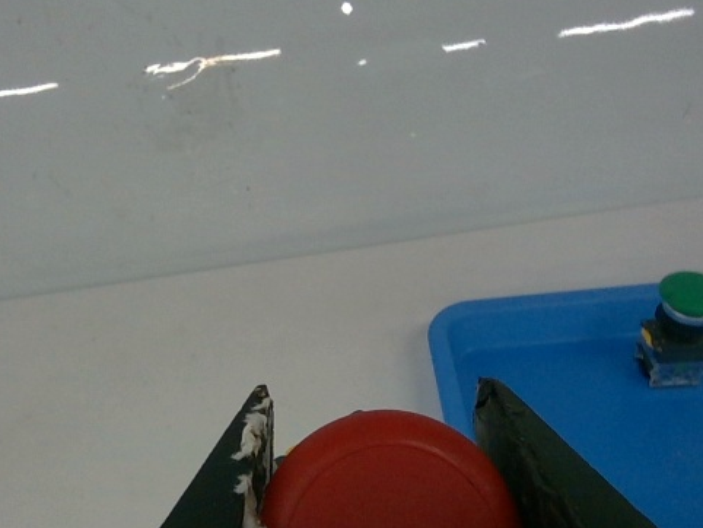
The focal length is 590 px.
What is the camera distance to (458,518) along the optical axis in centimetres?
7.7

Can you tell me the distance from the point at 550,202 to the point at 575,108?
9.0 cm

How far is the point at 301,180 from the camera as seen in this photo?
556 mm

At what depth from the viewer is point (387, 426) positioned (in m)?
0.08

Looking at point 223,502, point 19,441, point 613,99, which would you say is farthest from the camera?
point 613,99

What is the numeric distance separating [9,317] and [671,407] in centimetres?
54.4

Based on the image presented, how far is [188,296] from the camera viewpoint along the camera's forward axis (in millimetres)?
530

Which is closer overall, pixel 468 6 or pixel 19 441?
pixel 19 441

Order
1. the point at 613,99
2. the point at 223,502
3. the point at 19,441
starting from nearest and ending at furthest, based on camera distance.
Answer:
the point at 223,502 → the point at 19,441 → the point at 613,99

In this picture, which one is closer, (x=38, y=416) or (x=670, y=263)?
(x=38, y=416)

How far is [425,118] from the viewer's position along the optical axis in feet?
1.79

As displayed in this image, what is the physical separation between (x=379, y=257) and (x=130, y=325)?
9.10 inches

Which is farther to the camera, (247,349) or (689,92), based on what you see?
(689,92)

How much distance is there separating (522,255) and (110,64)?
0.40 m

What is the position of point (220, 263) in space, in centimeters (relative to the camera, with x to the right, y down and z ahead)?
(-12.9, 0.0, 57.9)

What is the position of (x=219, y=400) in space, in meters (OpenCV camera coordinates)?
(-0.097, 0.102, 0.430)

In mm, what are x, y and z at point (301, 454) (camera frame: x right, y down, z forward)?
(-7, 26, 80)

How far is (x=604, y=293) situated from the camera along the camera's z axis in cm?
43.5

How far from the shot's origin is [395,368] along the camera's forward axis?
1.433 ft

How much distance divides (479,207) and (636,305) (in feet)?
0.63

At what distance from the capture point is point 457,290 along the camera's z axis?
0.50 metres

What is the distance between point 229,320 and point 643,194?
41.9 centimetres

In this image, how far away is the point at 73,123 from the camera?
0.52 meters
